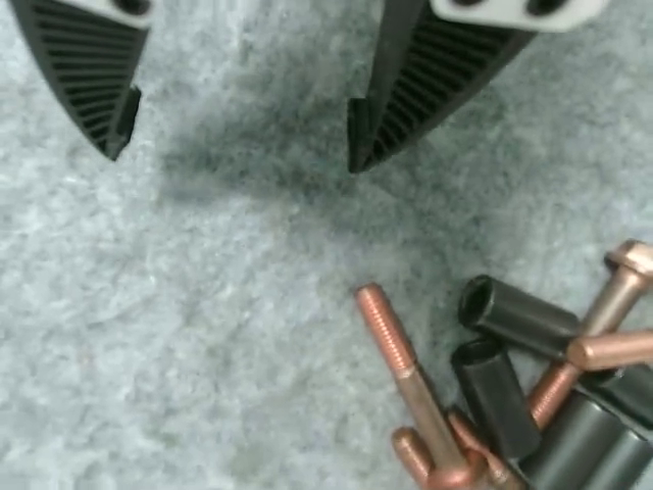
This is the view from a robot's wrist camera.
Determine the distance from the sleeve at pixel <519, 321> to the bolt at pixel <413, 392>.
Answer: 0.040 metres
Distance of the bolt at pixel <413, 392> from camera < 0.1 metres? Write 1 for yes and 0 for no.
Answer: 0
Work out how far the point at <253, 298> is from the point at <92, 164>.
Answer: 0.061 metres
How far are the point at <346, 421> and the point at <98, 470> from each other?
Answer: 0.082 metres
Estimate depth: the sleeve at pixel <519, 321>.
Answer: 0.143 metres
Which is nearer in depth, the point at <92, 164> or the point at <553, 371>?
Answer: the point at <92, 164>
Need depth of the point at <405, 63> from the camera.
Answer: 0.089 metres
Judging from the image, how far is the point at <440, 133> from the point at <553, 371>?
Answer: 0.090 metres
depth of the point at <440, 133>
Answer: 0.142 metres
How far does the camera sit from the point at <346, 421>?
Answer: 0.156 metres
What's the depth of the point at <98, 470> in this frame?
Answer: 0.150 metres
